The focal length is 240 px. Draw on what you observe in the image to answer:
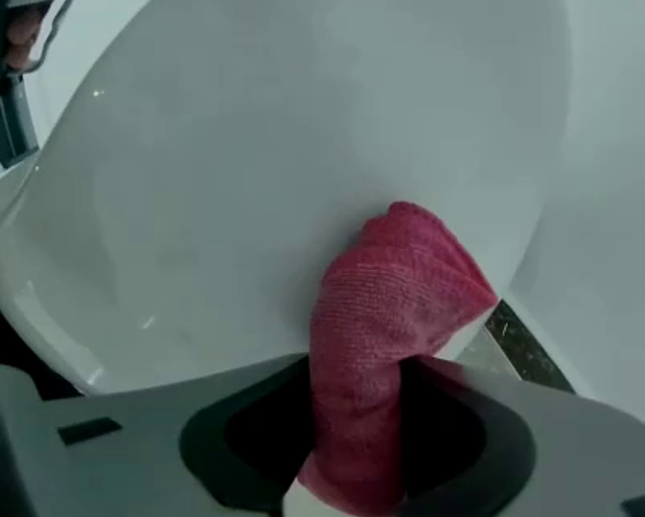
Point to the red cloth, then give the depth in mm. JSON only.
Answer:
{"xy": [383, 330], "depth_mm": 75}

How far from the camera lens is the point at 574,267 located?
9.40 inches

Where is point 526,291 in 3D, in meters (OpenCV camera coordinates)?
(0.347, 0.064, 0.335)

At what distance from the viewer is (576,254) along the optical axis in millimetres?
234

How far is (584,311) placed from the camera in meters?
0.23

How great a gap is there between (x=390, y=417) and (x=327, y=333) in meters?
0.04

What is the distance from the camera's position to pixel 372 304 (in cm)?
7.6

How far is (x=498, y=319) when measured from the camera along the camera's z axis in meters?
0.40

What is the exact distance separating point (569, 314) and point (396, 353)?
0.38m

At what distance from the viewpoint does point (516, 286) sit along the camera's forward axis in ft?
1.17

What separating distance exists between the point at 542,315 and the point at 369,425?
1.360 feet

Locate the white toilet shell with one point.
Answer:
(312, 107)

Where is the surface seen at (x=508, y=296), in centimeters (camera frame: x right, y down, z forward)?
(34.0, 7.7, 37.5)

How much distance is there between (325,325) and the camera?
0.271 feet

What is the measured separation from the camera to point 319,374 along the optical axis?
8.1 cm
